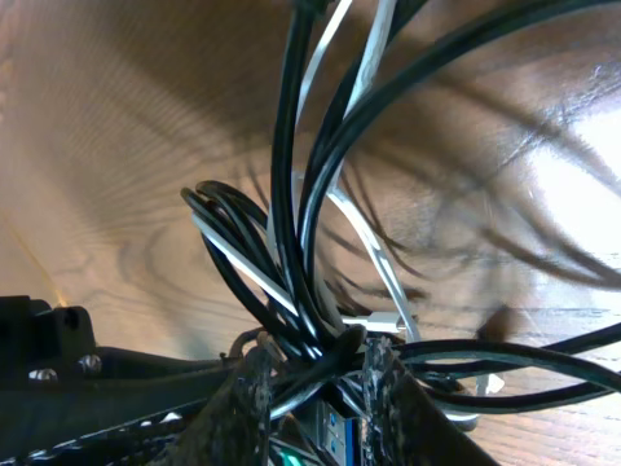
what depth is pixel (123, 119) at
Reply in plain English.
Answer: Its depth is about 27.6 centimetres.
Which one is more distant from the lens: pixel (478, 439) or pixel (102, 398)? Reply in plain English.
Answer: Pixel (478, 439), by depth.
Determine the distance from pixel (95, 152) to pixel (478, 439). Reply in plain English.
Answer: Somewhere around 33.6 centimetres.
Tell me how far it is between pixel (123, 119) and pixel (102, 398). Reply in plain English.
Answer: The distance is about 21.9 centimetres.
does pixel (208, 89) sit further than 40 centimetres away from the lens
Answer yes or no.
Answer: no
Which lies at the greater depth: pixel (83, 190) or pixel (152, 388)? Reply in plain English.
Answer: Looks like pixel (83, 190).
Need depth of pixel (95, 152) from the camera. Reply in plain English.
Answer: It's about 33.9 centimetres away.
